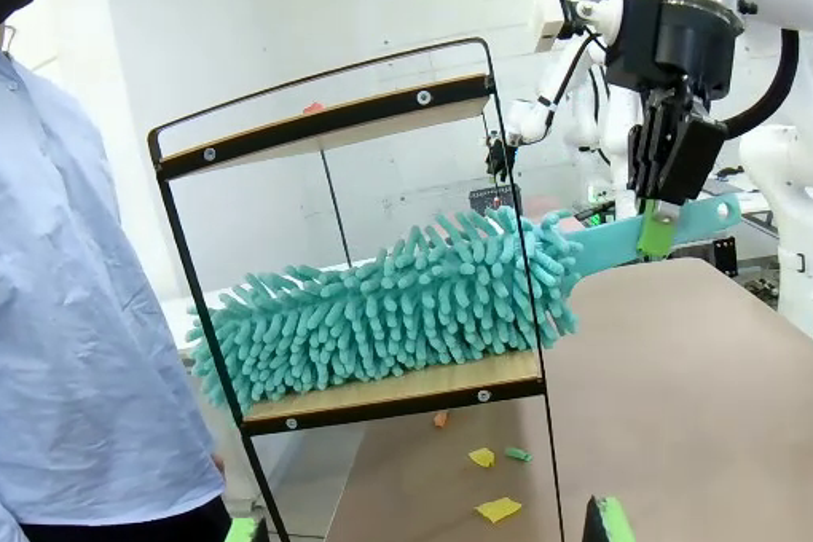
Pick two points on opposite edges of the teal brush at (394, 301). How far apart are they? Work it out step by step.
Real size ≈ 30.7 cm
Edges: (219, 338), (640, 250)
Apparent size = √((640 - 219)² + (338 - 250)²) = 430 px
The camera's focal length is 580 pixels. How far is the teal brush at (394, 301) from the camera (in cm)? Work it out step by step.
Distance = focal length · real size / apparent size = 580 · 30.7 / 430 = 41.4 cm
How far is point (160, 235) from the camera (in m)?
1.94
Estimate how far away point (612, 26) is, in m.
0.32
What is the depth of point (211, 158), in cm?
32.2
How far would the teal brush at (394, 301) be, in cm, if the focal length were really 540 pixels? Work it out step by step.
Distance = focal length · real size / apparent size = 540 · 30.7 / 430 = 38.6 cm
